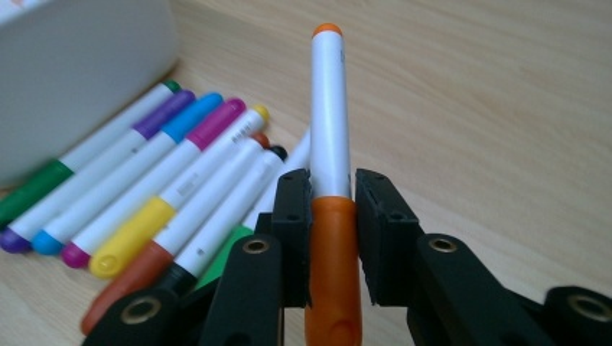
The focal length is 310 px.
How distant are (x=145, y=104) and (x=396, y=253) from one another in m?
0.196

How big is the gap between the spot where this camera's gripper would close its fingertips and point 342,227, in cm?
1.9

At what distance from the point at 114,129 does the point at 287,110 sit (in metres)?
0.114

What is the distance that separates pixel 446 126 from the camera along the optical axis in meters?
0.222

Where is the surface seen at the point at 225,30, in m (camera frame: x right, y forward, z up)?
(-0.070, 0.276, 0.127)

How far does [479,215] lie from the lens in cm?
18.6

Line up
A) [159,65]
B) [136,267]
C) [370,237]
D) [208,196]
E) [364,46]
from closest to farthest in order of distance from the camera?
[370,237] < [136,267] < [208,196] < [159,65] < [364,46]

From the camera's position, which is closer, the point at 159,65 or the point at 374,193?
the point at 374,193

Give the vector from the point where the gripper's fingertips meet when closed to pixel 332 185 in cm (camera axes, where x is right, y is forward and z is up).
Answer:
(0.1, -0.3, 0.4)

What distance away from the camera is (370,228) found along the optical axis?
8.5cm

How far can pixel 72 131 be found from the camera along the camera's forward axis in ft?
0.607

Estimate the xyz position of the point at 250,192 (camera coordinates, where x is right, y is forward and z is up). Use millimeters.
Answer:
(-30, 175, -10)

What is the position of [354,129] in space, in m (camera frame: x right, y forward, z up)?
(0.035, 0.219, 0.031)

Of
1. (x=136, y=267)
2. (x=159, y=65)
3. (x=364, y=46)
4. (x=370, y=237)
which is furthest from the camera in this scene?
(x=364, y=46)

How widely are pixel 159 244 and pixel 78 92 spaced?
10.1cm

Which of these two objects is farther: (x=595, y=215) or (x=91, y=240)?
(x=595, y=215)

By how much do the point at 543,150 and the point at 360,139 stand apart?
125mm

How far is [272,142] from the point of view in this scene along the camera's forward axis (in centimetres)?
21.2

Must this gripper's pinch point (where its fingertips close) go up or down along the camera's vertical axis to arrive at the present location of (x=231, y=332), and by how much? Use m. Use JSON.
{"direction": "down", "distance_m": 0.017}

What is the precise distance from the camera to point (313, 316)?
8.6 cm

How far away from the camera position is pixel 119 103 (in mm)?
205

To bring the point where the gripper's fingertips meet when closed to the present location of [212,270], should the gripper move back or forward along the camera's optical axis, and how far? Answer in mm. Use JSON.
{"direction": "forward", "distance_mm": 39}

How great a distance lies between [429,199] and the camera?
7.50 inches

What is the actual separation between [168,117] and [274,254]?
0.167 meters

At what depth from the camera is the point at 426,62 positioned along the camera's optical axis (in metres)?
0.258

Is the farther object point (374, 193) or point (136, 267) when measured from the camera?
point (136, 267)

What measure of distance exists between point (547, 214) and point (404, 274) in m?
0.162
